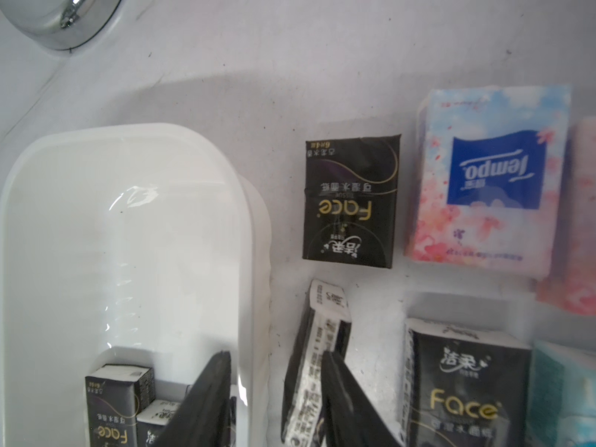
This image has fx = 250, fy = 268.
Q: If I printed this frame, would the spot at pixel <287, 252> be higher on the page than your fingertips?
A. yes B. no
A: A. yes
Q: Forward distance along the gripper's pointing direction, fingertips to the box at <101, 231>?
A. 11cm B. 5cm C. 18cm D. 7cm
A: A. 11cm
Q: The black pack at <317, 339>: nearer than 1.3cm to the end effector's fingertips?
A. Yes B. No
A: B. No
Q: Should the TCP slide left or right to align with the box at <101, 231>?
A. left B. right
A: A. left
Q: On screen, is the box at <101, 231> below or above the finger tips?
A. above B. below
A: A. above
